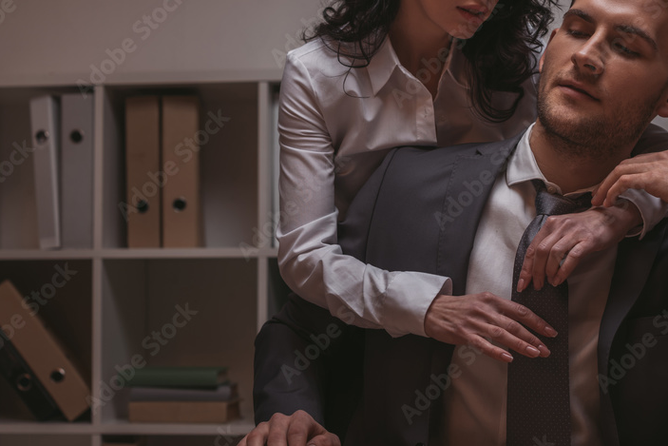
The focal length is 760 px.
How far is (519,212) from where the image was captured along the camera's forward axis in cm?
140

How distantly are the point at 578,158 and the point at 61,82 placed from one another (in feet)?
4.89

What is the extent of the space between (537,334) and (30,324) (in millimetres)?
1537

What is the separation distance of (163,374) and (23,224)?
772mm

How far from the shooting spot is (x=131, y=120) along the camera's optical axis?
2.22m

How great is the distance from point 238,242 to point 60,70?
2.65ft

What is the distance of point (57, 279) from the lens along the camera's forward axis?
252cm

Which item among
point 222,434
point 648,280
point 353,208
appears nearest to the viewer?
point 648,280

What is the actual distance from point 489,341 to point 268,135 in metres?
1.10

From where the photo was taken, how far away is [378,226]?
1.46 metres

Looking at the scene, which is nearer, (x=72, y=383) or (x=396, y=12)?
(x=396, y=12)

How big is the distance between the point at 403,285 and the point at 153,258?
3.72ft

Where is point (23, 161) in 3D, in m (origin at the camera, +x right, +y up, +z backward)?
(-1.01, 0.20, -2.56)

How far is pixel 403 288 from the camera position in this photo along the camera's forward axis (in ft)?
4.27

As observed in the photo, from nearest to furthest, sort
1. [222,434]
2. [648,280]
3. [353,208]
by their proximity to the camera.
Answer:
[648,280]
[353,208]
[222,434]

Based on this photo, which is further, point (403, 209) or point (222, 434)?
point (222, 434)

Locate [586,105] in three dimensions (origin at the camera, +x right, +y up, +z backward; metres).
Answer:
(0.46, 0.21, -1.35)

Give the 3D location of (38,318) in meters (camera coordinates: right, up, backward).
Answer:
(-0.84, -0.27, -2.24)

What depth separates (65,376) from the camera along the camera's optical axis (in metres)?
2.22

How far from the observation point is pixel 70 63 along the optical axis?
8.32ft

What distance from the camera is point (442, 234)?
1394 millimetres

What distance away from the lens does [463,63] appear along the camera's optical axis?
5.52ft
